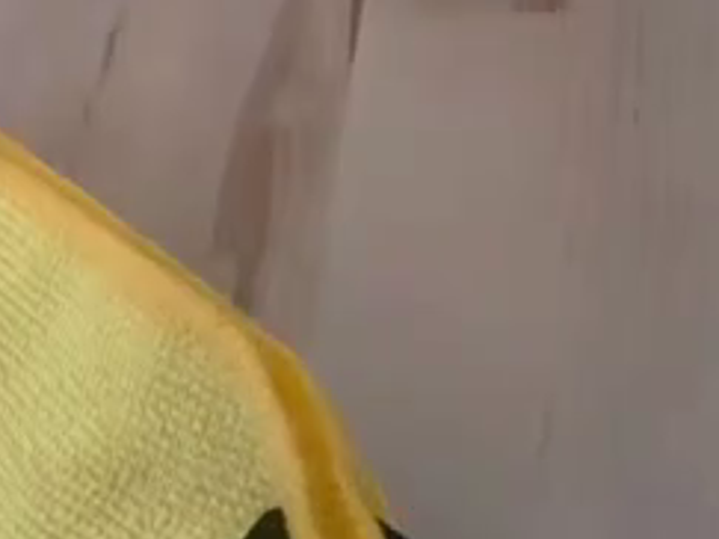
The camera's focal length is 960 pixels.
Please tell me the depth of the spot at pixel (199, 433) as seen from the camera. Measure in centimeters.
13.5 cm
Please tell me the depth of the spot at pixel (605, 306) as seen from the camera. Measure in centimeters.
19.0 cm
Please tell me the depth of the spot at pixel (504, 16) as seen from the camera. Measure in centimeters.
21.9 cm
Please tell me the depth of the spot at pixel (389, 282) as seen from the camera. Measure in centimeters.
19.4 cm
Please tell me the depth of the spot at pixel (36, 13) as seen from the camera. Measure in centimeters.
22.9 cm
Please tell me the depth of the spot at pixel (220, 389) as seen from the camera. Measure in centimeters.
13.6 cm
